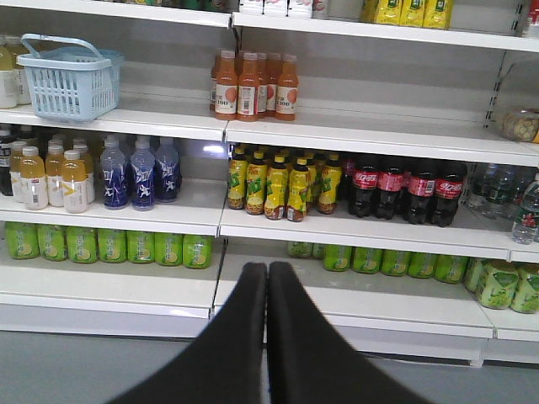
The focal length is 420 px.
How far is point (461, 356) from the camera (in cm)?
123.8
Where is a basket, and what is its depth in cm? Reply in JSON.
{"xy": [73, 82], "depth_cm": 104.5}
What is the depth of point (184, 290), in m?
1.376
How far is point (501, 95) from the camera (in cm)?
131.2
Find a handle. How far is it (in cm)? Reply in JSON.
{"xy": [27, 37], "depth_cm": 101.2}
